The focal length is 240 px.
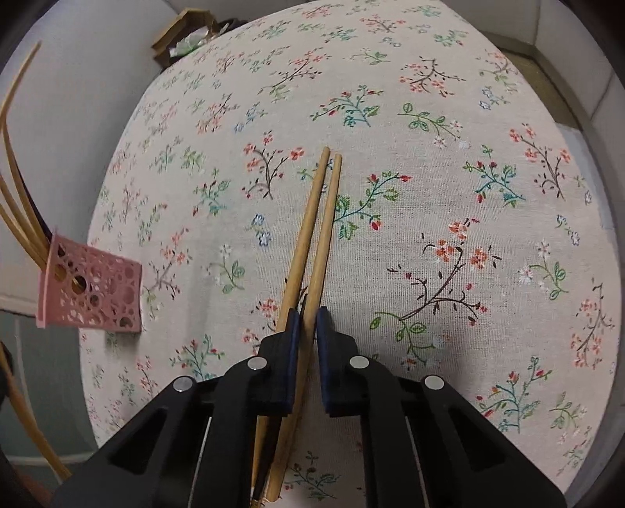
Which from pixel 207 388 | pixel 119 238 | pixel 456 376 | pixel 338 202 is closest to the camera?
pixel 207 388

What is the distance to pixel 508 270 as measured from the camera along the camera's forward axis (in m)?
0.094

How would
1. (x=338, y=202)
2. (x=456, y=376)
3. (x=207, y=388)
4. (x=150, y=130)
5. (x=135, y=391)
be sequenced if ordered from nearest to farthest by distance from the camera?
1. (x=207, y=388)
2. (x=456, y=376)
3. (x=338, y=202)
4. (x=135, y=391)
5. (x=150, y=130)

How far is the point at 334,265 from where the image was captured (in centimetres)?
13.0

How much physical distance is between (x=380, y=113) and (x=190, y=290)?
186 mm

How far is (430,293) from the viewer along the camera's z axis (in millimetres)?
109

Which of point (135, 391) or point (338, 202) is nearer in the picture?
point (338, 202)

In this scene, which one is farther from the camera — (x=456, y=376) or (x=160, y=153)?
(x=160, y=153)

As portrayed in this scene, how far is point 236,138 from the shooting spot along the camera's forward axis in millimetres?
179

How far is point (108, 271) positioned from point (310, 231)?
0.587ft

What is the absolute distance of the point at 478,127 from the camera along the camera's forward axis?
113 mm

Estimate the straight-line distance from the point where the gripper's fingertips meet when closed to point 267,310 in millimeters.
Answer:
27

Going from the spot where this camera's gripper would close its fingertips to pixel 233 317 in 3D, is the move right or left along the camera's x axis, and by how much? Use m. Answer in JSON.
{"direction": "left", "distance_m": 0.049}

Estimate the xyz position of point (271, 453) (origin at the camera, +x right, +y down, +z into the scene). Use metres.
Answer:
(-0.022, 0.119, 0.111)

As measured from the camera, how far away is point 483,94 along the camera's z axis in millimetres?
113

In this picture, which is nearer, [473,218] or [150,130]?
[473,218]

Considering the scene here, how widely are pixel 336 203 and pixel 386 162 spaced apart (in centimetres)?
4.0

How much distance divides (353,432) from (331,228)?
116 millimetres

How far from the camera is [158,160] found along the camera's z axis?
0.722 ft

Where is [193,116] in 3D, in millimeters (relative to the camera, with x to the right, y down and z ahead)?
(-131, -162, 216)

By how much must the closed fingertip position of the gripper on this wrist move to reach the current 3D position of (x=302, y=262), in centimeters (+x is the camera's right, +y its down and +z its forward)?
(-0.4, -3.4, 0.6)

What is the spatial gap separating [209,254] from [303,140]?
0.346 feet

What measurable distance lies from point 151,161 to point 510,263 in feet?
1.132

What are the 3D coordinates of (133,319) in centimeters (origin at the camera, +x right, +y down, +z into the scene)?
(-16.0, 5.5, 17.3)

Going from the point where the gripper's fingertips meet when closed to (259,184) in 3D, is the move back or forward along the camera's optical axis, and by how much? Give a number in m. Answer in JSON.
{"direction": "forward", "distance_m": 0.031}

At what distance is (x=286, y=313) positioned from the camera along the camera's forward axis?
130 millimetres

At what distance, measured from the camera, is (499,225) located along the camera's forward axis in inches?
3.97
